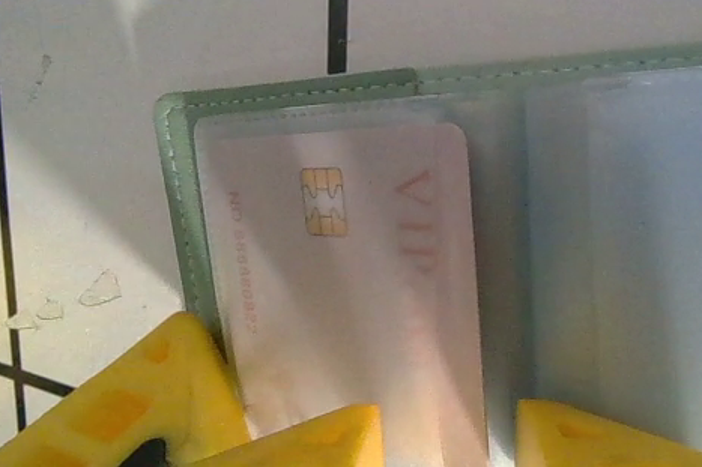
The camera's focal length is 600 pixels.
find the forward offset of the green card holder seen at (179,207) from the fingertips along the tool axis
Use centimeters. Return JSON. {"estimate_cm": 4.4}
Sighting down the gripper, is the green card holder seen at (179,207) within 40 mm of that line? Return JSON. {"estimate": false}
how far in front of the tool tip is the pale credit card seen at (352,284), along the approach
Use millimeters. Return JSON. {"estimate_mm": 15}
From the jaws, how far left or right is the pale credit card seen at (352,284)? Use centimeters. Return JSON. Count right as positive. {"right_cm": -1.6}
